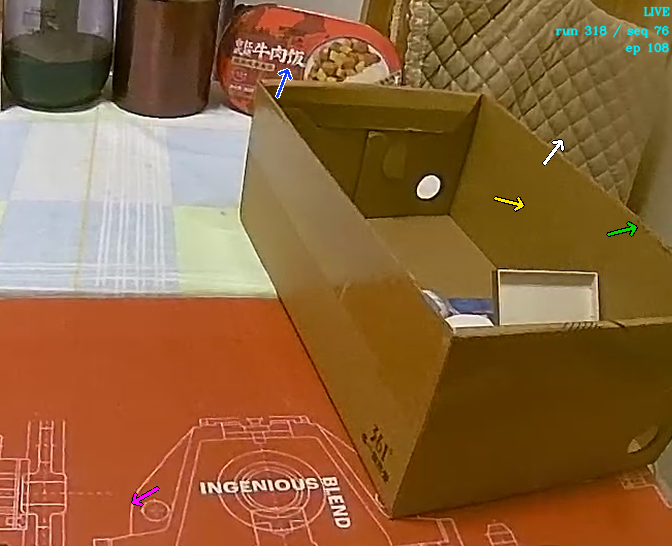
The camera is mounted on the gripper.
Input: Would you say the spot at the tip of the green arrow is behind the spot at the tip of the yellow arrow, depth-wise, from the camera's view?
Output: nope
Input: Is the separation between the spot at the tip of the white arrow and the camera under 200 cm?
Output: yep
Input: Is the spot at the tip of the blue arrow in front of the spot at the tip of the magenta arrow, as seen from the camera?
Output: nope
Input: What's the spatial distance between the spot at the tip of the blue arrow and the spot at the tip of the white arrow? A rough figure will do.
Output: 42 cm
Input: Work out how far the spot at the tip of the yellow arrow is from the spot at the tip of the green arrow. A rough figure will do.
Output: 14 cm
